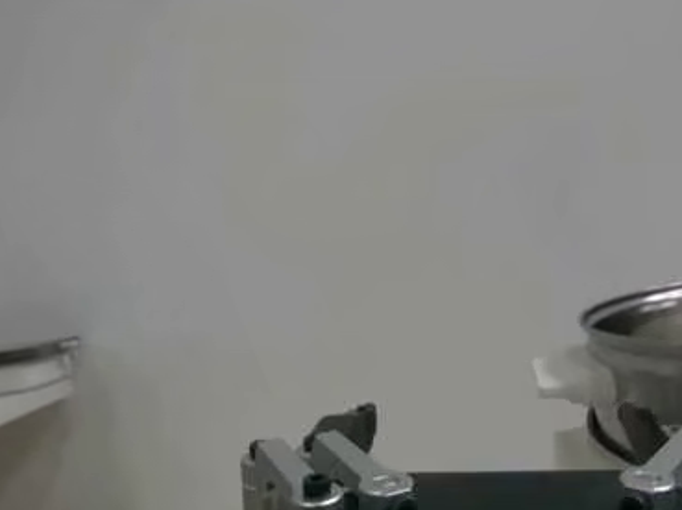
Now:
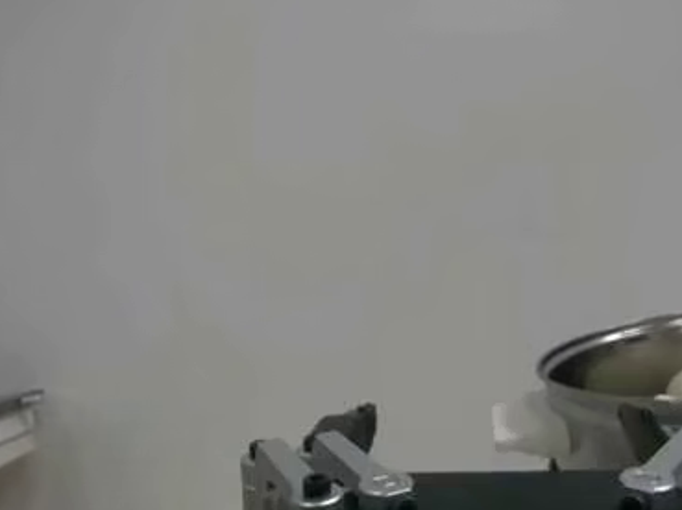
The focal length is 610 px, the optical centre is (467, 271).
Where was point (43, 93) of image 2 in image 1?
[83, 42]
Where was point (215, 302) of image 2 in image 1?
[248, 255]
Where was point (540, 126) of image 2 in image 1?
[577, 89]
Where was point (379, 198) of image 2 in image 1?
[413, 157]
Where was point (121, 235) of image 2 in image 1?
[157, 186]
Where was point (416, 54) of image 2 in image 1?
[454, 12]
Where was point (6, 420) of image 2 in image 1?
[45, 363]
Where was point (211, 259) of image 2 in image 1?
[245, 213]
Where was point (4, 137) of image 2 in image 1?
[44, 86]
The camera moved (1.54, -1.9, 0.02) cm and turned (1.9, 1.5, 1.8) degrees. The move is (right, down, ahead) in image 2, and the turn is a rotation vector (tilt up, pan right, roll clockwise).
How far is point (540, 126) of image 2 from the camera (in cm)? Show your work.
Same point in image 1: (577, 89)
Lens distortion: small
With the camera's turn undone = (577, 89) rotated by (-1.9, -1.5, -1.8) degrees = (554, 108)
Disparity in y = 108 - 126 = -18 px
Pixels from centre = 108 - 271 = -163 px
Depth = (focal length · move down - pixels from centre · move ahead) / disparity = (610 · (-1.9) - (-163) · 0.02) / (-18) = (-1159 - (-3.26)) / (-18) = -1155.74 / (-18) = 64.2 cm
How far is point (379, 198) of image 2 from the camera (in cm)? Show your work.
Same point in image 1: (413, 157)
Lens distortion: small
With the camera's turn undone = (413, 157) rotated by (-1.9, -1.5, -1.8) degrees = (394, 180)
Disparity in y = 180 - 198 = -18 px
Pixels from centre = 180 - 271 = -91 px
Depth = (focal length · move down - pixels from centre · move ahead) / disparity = (610 · (-1.9) - (-91) · 0.02) / (-18) = (-1159 - (-1.82)) / (-18) = -1157.18 / (-18) = 64.3 cm
